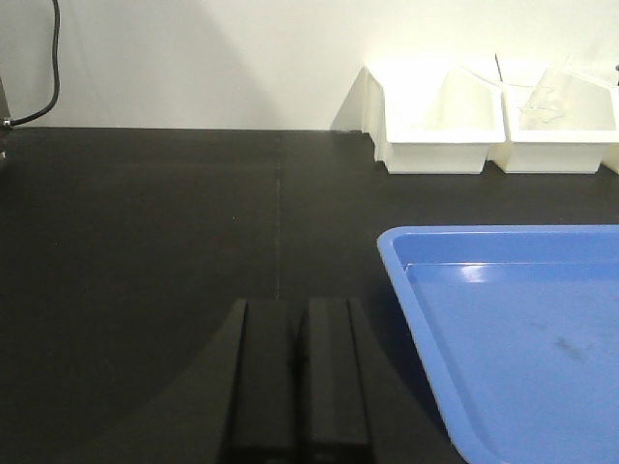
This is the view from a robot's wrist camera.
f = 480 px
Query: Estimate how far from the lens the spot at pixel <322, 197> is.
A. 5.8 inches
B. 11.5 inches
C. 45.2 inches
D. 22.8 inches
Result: D
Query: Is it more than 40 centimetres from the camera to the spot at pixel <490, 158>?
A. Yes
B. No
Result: A
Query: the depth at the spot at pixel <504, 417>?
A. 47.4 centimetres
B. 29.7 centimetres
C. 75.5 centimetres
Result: B
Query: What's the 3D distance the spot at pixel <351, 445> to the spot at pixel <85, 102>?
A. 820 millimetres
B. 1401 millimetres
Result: A
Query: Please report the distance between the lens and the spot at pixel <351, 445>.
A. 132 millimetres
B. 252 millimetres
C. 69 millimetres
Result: C
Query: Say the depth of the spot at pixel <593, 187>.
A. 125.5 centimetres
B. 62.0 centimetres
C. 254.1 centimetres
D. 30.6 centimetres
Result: B
